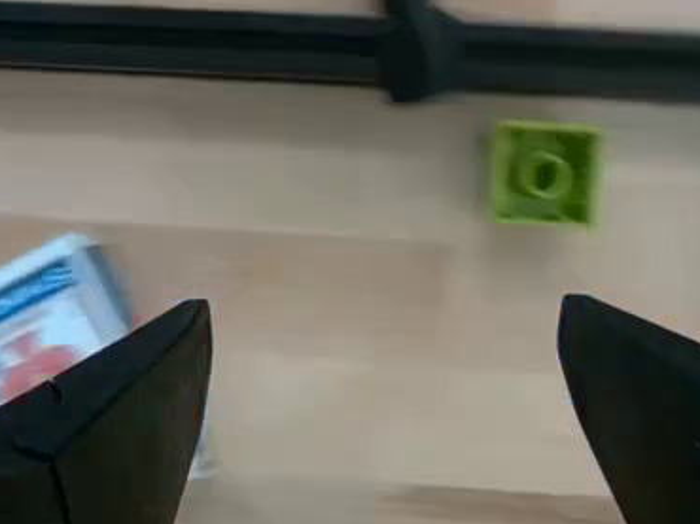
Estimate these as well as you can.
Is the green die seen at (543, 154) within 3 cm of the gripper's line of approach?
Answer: no
